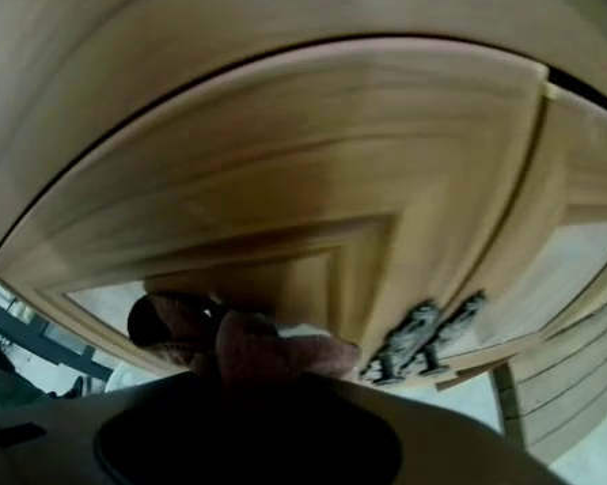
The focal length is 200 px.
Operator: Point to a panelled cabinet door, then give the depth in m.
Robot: (x=295, y=190), 0.05 m
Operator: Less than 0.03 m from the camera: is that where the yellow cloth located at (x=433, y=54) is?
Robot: I can't spot any yellow cloth.
